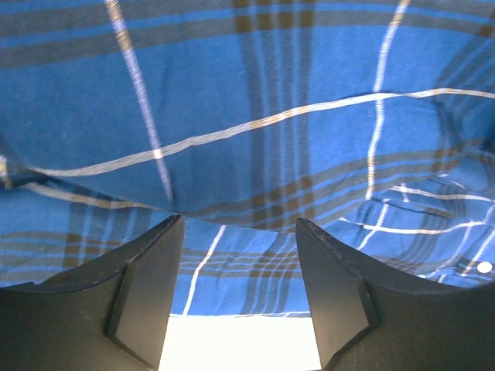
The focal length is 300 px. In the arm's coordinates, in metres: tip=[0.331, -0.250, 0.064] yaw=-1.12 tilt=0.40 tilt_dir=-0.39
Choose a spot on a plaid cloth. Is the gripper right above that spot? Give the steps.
Plaid cloth: pixel (234, 115)
Where the gripper would land: (228, 203)
Offset right in the image: about 0.005 m
Offset up in the image: about 0.047 m
Image right, in the arm's axes = (cos(yaw), sin(yaw)) = (cos(-1.12), sin(-1.12)) = (0.436, -0.900)
Image up, in the arm's axes = (-sin(yaw), cos(yaw)) = (0.900, 0.436)
Move = offset right * image right + offset up * image up = 0.005 * (0.436, -0.900) + 0.047 * (0.900, 0.436) = (0.044, 0.016) m
New position = tip + move = (0.331, -0.250) + (0.044, 0.016) = (0.375, -0.234) m
Length of the move = sqrt(0.044^2 + 0.016^2) = 0.047 m
Lined up (within 0.02 m)? 0.047 >= 0.02, so no
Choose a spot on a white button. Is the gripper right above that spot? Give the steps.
White button: pixel (485, 267)
Where the gripper would land: (228, 203)
Offset right in the image: about 0.276 m
Offset up in the image: about -0.147 m
Image right, in the arm's axes = (cos(yaw), sin(yaw)) = (cos(-1.12), sin(-1.12)) = (0.436, -0.900)
Image up, in the arm's axes = (-sin(yaw), cos(yaw)) = (0.900, 0.436)
Move = offset right * image right + offset up * image up = 0.276 * (0.436, -0.900) + (-0.147) * (0.900, 0.436) = (-0.012, -0.312) m
New position = tip + move = (0.331, -0.250) + (-0.012, -0.312) = (0.319, -0.562) m
Length of the move = sqrt((-0.012)^2 + (-0.312)^2) = 0.312 m
Lined up (within 0.02 m)? 0.312 >= 0.02, so no
